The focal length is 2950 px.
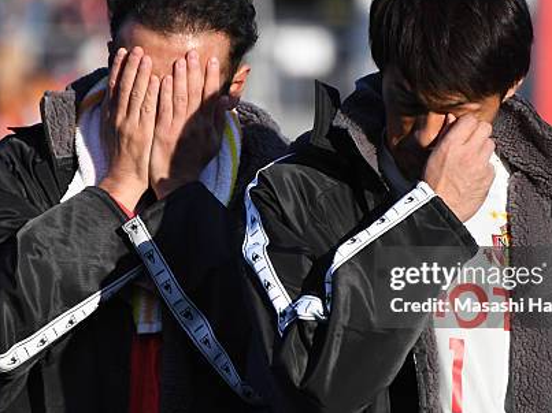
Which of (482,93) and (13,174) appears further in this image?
(13,174)

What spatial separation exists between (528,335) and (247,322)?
0.90m

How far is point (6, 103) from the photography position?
28.3m

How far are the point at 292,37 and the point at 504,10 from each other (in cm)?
2512

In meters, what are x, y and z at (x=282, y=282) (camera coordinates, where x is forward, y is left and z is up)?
(5.18, -0.01, -0.13)

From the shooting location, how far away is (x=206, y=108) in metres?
6.11

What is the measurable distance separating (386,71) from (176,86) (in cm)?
78

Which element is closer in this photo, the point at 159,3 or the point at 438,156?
the point at 438,156

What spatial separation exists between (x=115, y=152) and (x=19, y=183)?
26cm

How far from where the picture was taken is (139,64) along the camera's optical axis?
237 inches

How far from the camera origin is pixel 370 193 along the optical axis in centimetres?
537

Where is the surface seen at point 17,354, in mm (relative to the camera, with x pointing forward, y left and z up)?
(5763, 505, -290)

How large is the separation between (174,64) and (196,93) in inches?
2.9

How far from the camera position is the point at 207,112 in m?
6.12

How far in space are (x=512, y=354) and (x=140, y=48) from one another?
124cm

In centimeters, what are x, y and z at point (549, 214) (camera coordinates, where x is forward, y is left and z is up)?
(539, -50, -1)

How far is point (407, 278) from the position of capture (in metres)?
4.96

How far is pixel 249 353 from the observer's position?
19.6ft

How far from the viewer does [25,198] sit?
6.19 meters

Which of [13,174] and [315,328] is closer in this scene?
[315,328]

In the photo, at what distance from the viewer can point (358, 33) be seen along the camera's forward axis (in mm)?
29015
